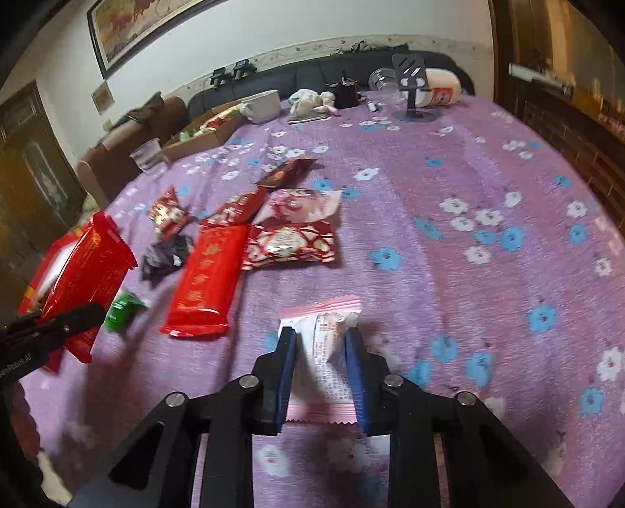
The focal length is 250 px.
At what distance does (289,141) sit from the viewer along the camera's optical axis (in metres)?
0.350

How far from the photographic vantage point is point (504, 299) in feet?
0.403

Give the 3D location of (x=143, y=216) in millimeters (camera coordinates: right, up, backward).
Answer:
(-257, 62, -310)

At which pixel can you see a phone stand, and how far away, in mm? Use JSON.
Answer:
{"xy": [412, 87], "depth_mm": 328}

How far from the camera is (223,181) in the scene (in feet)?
1.013

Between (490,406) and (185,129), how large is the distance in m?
0.778

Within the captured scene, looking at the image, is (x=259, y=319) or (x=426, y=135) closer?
(x=259, y=319)

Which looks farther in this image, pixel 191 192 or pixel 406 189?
pixel 191 192

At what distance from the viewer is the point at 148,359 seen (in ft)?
0.479

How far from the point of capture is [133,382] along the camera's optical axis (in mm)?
134

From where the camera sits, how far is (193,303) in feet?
0.523

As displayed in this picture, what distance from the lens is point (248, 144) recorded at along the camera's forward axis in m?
0.395

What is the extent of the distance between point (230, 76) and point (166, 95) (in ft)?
2.124

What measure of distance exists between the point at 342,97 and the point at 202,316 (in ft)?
1.581

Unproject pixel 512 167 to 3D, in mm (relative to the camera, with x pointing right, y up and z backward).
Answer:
(229, 106, -203)

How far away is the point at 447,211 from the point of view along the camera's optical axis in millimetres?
188

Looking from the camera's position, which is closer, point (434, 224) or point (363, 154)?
point (434, 224)

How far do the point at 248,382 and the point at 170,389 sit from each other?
0.345 ft
